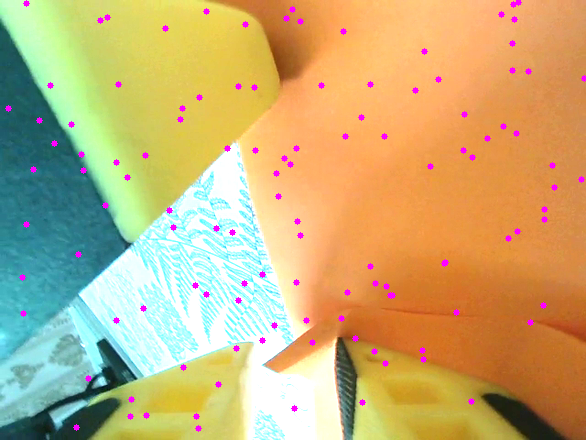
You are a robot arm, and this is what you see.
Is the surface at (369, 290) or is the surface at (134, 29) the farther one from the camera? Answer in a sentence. The surface at (369, 290) is deeper.
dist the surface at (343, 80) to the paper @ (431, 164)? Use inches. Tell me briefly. Close to 0.9 in.
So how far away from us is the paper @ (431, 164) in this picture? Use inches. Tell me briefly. Depth: 2.3 in.
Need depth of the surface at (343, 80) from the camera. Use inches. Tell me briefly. Roughly 2.6 in from the viewpoint.
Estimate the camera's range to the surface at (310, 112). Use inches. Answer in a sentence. I'd say 2.9 in.
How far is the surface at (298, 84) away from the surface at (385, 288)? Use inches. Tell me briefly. Estimated: 1.8 in.
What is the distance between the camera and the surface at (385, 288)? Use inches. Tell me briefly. Roughly 3.0 in.
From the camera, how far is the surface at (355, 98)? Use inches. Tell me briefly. Somewhere near 2.6 in.
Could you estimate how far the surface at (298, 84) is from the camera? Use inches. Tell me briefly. 2.9 in or so.
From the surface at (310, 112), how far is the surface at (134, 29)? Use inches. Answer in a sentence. It comes to 1.5 in.
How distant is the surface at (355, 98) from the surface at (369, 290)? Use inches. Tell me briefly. approx 1.6 in
